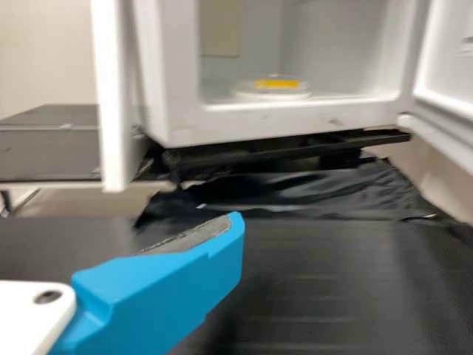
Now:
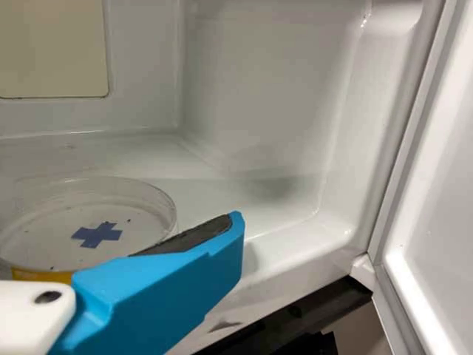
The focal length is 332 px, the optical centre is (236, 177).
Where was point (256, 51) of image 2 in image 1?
[335, 13]
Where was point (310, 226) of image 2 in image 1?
[373, 96]
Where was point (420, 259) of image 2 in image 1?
[429, 85]
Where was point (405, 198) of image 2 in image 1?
[421, 60]
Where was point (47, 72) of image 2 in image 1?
[210, 41]
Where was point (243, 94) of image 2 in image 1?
[327, 40]
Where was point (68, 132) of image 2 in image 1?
[217, 79]
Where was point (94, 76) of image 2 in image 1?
[233, 44]
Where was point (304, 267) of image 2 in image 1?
[370, 105]
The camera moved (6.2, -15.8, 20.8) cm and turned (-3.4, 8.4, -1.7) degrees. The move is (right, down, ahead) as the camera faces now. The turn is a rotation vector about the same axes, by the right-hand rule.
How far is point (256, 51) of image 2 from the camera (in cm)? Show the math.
Same point in image 1: (335, 13)
Lens distortion: small
With the camera's turn undone = (335, 13) rotated by (3.4, -8.4, 1.7) degrees = (291, -4)
Disparity in y = -4 − 51 = -55 px
Pixels from centre = -4 − 177 = -181 px
Depth = (focal length × move down − pixels from centre × move ahead) ÷ disparity = (332 × (-15.8) − (-181) × 20.8) ÷ (-55) = (-5245.6 − (-3764.8)) ÷ (-55) = -1480.8 ÷ (-55) = 26.9 cm
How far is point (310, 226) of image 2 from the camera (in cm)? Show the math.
Same point in image 1: (373, 96)
Lens distortion: small
With the camera's turn undone = (373, 96) rotated by (3.4, -8.4, 1.7) degrees = (323, 83)
Disparity in y = 83 − 226 = -143 px
Pixels from centre = 83 − 177 = -94 px
Depth = (focal length × move down − pixels from centre × move ahead) ÷ disparity = (332 × (-15.8) − (-94) × 20.8) ÷ (-143) = (-5245.6 − (-1955.2)) ÷ (-143) = -3290.4 ÷ (-143) = 23.0 cm
